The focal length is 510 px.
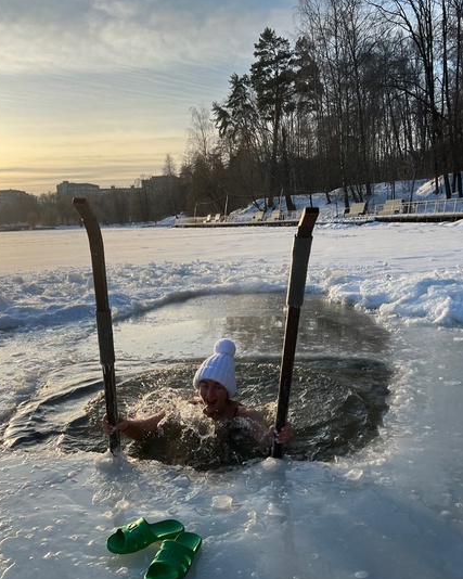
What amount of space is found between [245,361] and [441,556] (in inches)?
130

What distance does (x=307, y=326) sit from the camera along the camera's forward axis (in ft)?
21.2

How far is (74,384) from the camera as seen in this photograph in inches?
178

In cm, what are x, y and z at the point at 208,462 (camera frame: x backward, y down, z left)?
(-317, 107, 14)

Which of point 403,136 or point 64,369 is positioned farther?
point 403,136

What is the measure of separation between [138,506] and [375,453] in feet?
4.56

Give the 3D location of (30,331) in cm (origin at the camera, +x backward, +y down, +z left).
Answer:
(-649, 53, 255)

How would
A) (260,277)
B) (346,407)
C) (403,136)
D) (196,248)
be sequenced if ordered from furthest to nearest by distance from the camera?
(403,136) > (196,248) > (260,277) > (346,407)

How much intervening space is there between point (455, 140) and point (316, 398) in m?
25.0

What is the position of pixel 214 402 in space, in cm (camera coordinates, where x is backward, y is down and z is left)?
(-364, 81, 12)

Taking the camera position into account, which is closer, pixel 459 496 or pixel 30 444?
pixel 459 496

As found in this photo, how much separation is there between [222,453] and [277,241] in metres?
16.1

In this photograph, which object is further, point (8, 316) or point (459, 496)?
point (8, 316)

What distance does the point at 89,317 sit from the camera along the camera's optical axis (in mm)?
7335

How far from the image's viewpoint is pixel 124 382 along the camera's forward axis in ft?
15.2

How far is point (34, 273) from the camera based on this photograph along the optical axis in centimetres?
1079

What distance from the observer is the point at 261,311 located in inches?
295

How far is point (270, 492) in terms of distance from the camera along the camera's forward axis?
2.52m

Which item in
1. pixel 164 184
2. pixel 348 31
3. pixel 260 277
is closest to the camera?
pixel 260 277

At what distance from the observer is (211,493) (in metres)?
2.53

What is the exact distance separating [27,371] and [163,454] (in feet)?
6.84

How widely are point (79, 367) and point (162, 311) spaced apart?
293cm

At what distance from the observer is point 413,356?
483 cm
